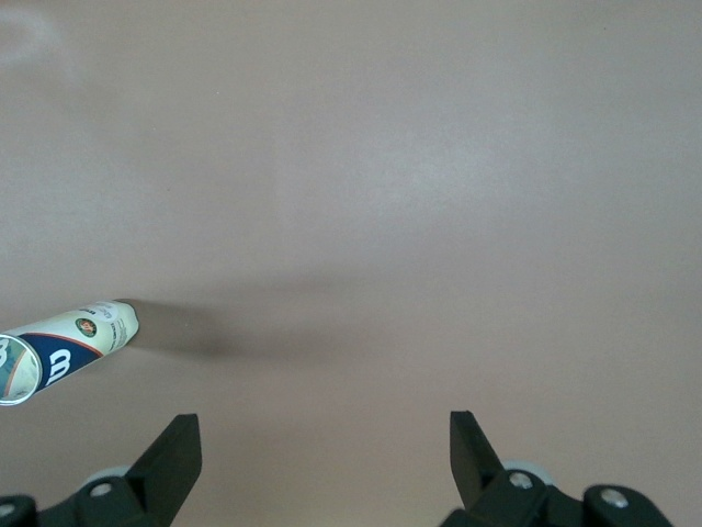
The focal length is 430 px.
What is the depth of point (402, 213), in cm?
61.1
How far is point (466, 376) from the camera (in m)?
0.636
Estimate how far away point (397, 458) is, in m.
0.653
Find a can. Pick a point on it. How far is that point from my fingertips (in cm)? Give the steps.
Where the fingertips would meet: pixel (325, 419), depth: about 16.4 cm
Can: pixel (42, 351), depth: about 44.5 cm
Ahead = object depth - fingertip depth = 44.5 - 16.4 = 28.1 cm
Right of the fingertips: about -31.9 cm
Down from the fingertips: about 3.2 cm
Total distance = sqrt(ahead^2 + right^2 + down^2) = sqrt(28.1^2 + (-31.9)^2 + 3.2^2) = 42.6 cm
